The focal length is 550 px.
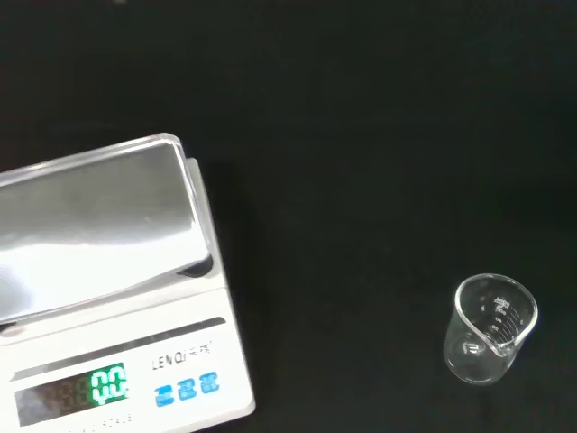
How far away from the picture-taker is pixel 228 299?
425 millimetres

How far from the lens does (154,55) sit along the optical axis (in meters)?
0.725

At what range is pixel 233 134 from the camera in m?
0.616

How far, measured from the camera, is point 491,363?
394mm

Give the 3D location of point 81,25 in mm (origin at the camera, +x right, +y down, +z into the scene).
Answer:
(-294, -270, 782)

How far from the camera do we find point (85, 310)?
0.419 m

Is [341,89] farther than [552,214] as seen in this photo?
Yes

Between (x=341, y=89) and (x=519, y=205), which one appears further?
(x=341, y=89)

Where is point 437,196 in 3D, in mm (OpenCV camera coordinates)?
(144, -21, 541)

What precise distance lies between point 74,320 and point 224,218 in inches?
6.79

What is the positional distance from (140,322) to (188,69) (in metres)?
0.393

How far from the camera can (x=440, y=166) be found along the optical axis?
1.863 feet

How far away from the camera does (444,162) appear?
57.1 cm

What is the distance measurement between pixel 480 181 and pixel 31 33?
2.083ft

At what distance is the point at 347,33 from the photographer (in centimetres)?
73.4

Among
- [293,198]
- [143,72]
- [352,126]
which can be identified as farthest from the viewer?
[143,72]

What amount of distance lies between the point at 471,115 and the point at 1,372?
51.4cm

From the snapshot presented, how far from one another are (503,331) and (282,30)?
1.656ft

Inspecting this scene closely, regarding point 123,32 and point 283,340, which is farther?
point 123,32

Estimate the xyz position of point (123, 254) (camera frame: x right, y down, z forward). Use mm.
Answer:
(-134, 30, 442)

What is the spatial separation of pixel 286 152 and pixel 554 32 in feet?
1.308

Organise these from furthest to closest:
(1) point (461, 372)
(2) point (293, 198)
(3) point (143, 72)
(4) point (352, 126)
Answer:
(3) point (143, 72) → (4) point (352, 126) → (2) point (293, 198) → (1) point (461, 372)

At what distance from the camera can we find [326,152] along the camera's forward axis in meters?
0.589
